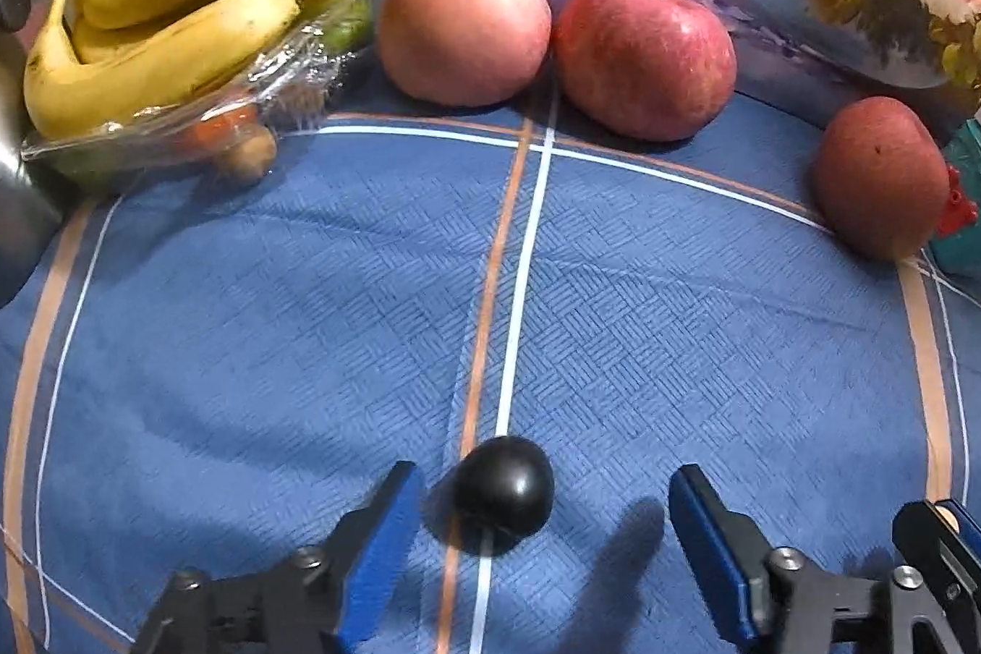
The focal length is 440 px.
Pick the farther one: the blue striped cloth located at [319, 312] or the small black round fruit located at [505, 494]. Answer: blue striped cloth
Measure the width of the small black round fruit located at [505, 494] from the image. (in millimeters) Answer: 27
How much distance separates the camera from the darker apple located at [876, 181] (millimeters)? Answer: 142
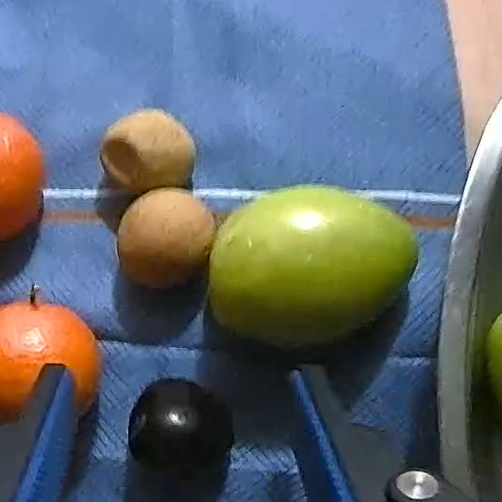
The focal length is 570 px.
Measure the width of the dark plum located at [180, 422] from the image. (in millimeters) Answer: 26
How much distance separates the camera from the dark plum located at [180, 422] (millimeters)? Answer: 131
